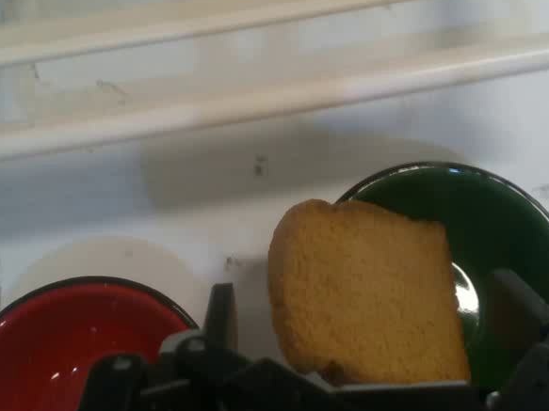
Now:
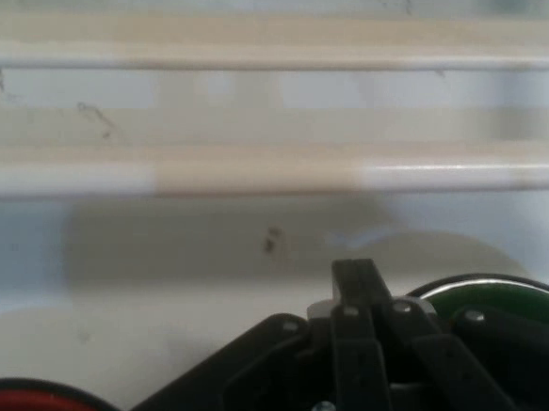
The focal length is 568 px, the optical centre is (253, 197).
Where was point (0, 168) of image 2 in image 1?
[42, 131]
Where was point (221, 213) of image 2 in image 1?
[218, 150]
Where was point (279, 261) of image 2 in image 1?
[267, 181]
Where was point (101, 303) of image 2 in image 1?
[136, 228]
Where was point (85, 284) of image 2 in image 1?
[122, 216]
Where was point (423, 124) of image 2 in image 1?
[376, 53]
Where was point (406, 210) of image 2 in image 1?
[366, 126]
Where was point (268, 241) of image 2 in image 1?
[257, 167]
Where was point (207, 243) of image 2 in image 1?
[210, 174]
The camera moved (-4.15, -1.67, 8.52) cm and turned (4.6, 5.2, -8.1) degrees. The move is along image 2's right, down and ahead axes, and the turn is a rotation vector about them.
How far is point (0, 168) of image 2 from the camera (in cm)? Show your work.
Same point in image 1: (42, 131)
Lens distortion: small
Without the rotation = (42, 131) rotated by (-4.6, -5.2, 8.1) degrees = (-8, 142)
Parallax in y = 142 - 168 = -26 px
Pixels from centre = 142 - 197 = -55 px
Depth = (focal length * move down - pixels from centre * move ahead) / parallax = (568 * (-1.67) - (-55) * 8.52) / (-26) = (-948.56 - (-468.6)) / (-26) = -479.96 / (-26) = 18.5 cm
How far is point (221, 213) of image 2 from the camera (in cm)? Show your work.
Same point in image 1: (218, 150)
Lens distortion: small
Without the rotation = (218, 150) rotated by (-4.6, -5.2, 8.1) degrees = (170, 187)
Parallax in x = 170 - 221 = -51 px
Pixels from centre = 170 - 253 = -83 px
Depth = (focal length * move right - pixels from centre * move ahead) / parallax = (568 * (-4.15) - (-83) * 8.52) / (-51) = (-2357.2 - (-707.16)) / (-51) = -1650.04 / (-51) = 32.4 cm
